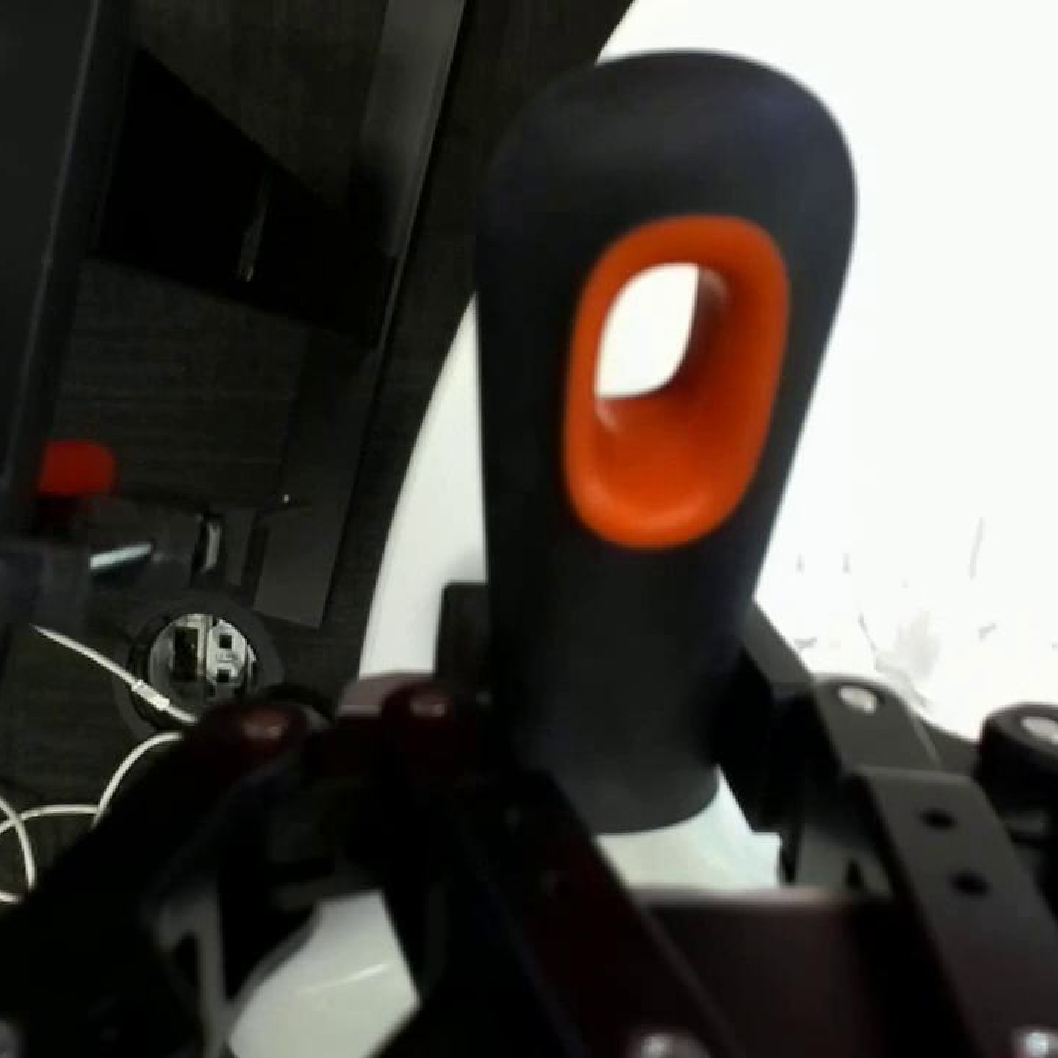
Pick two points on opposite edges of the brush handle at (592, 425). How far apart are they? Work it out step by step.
Physical size ≈ 3.5 cm
Endpoints: (481, 397), (789, 475)
Apparent size = √((789 − 481)² + (475 − 397)²) = 318 px
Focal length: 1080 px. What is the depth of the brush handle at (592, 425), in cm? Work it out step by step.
Depth = focal length × physical size ÷ apparent size = 1080 × 3.5 ÷ 318 = 11.9 cm
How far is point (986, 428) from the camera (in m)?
0.280
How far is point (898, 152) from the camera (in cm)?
27.6
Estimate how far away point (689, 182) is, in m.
0.095
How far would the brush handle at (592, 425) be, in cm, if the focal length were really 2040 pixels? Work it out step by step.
Depth = focal length × physical size ÷ apparent size = 2040 × 3.5 ÷ 318 = 22.5 cm
